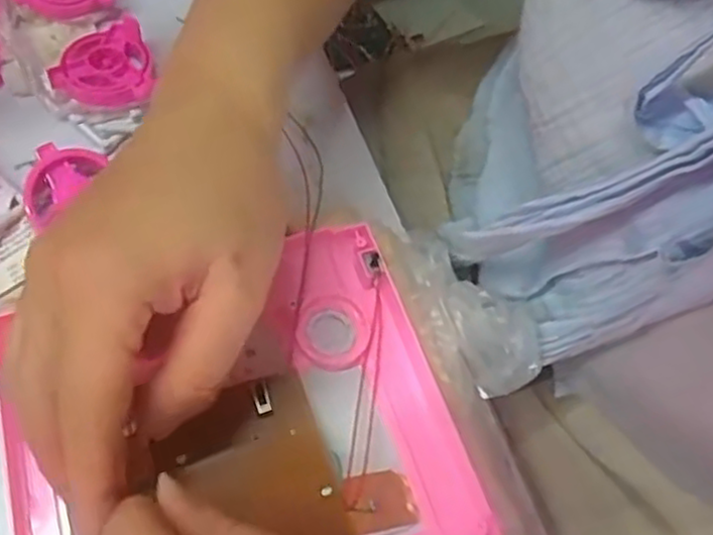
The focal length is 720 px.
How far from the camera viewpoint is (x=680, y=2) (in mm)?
232

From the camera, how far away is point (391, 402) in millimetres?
298

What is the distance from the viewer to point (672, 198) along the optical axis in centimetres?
25.0

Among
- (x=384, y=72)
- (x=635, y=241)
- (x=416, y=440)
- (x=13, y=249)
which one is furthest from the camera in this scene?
(x=384, y=72)

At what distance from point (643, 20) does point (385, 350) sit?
0.155 m

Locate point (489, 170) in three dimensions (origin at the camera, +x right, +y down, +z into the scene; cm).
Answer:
(6.6, -5.1, 37.6)

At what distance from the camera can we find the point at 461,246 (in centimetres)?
33.0

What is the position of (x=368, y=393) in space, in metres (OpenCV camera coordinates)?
(0.003, 0.049, 0.298)

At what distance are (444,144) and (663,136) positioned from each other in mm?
230

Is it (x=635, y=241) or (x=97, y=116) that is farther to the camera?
(x=97, y=116)

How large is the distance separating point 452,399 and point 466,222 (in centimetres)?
11.3

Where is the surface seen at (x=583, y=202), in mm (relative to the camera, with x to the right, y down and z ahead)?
(78, -24, 264)

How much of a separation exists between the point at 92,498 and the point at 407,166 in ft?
0.966

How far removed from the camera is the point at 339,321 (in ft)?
1.019

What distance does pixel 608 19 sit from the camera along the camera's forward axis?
256mm

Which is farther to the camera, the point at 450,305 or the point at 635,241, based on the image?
the point at 450,305

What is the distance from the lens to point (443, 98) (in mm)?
483

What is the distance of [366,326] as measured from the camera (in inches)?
12.13

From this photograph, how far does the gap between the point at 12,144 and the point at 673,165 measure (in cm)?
30.5

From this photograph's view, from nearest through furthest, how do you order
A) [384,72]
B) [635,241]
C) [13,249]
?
[635,241], [13,249], [384,72]

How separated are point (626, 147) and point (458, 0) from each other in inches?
32.10

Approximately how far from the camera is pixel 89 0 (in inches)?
14.37
